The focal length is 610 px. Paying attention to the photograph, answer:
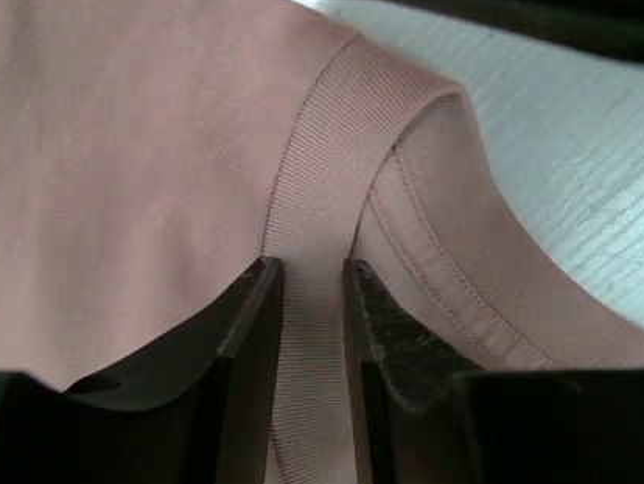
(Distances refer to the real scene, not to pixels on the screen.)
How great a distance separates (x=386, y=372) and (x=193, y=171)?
0.085 meters

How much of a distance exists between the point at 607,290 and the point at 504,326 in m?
0.026

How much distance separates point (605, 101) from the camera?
134 millimetres

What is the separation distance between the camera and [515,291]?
147mm

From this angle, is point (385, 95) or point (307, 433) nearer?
point (385, 95)

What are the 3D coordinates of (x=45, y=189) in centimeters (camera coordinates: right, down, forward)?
(-6.9, -1.3, 15.2)

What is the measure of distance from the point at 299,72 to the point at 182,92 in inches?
1.13

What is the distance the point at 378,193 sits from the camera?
14.5cm

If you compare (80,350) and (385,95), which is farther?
(80,350)

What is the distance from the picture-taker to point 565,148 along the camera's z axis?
0.453 feet

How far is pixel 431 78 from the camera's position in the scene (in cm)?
13.2

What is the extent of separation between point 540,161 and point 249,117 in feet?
0.227

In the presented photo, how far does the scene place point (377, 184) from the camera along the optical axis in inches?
5.68

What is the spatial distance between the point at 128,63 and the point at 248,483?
3.91 inches

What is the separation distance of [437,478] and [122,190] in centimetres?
12.7

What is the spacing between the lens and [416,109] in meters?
0.135

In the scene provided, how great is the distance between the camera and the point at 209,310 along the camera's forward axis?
109 mm

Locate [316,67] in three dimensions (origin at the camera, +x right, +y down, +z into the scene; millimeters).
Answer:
(-1, -40, 138)

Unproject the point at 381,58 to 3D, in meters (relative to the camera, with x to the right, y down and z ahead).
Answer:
(0.013, -0.041, 0.134)

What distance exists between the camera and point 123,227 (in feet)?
0.498
